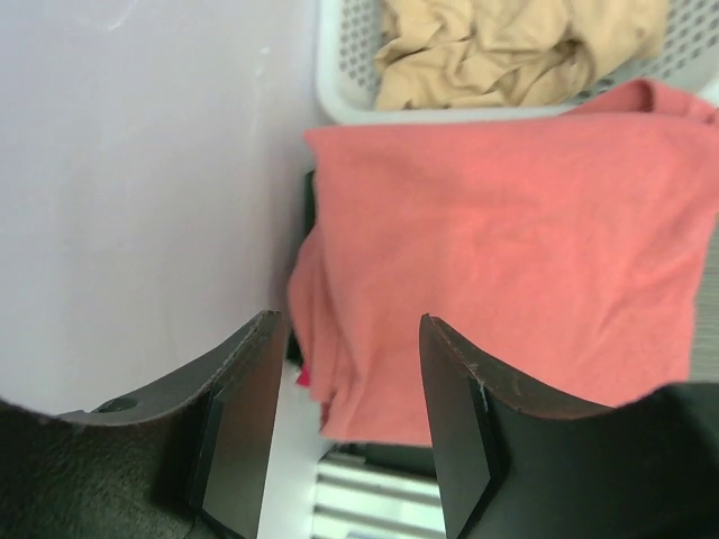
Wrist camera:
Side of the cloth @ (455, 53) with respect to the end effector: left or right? I'm going with right.
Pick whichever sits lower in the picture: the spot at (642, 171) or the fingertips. The fingertips are lower in the picture.
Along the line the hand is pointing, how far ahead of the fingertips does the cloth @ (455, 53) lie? The cloth @ (455, 53) is 0.27 m ahead.
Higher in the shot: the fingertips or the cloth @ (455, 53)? The cloth @ (455, 53) is higher in the shot.
